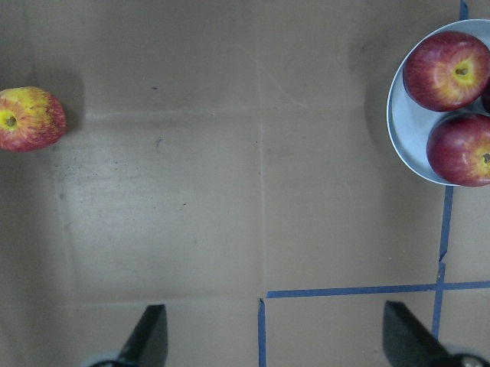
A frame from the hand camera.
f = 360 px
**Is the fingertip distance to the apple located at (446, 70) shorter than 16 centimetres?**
no

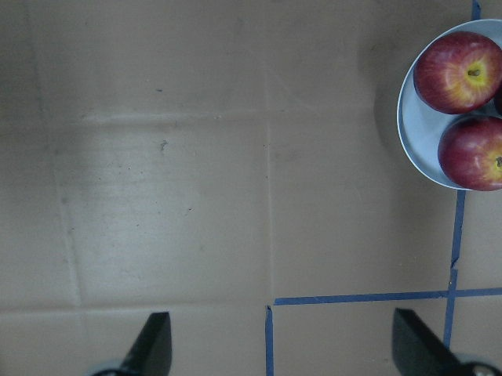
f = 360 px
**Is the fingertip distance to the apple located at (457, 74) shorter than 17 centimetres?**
no

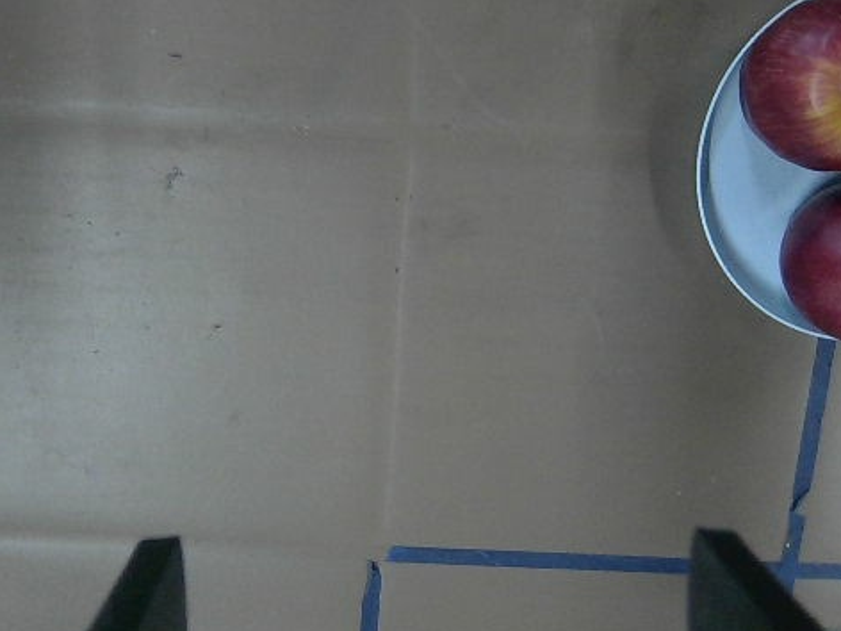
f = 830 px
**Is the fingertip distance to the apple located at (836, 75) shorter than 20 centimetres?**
no

